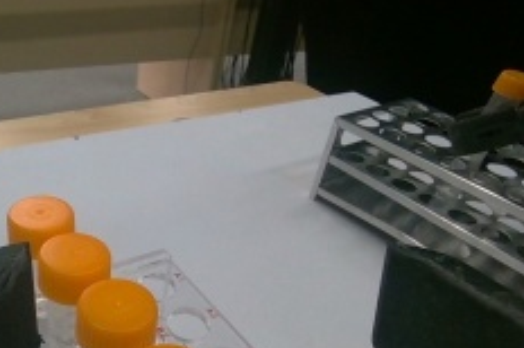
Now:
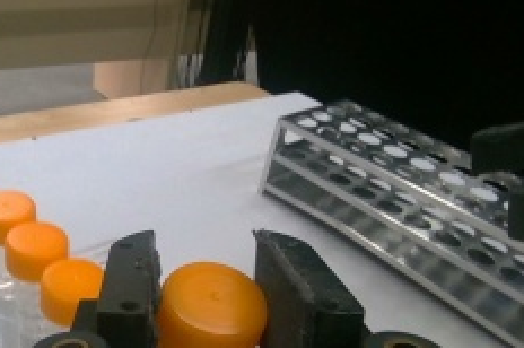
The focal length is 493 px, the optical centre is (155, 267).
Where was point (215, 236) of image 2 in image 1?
[265, 245]
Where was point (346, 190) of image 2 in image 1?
[410, 197]
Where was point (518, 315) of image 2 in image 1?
out of view
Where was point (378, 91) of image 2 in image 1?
[436, 91]
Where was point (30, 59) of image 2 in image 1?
[74, 59]
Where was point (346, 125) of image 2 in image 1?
[411, 126]
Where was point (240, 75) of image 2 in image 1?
[288, 75]
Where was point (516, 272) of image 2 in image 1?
out of view
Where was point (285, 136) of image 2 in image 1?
[342, 137]
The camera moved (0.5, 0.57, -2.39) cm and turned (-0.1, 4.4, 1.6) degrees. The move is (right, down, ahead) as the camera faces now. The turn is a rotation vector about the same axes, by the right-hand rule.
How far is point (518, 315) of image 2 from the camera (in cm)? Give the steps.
Match in image 1: out of view, so can't triangulate
Depth ≈ 32.4 cm
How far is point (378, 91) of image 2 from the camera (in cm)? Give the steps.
Match in image 1: (436, 91)
Lens distortion: small
Corrected for the turn = (436, 91) rotated by (0.1, -4.4, -1.6) degrees = (383, 90)
Shift in x = 383 - 378 = 5 px, too small to triangulate
Depth ≈ 121.5 cm
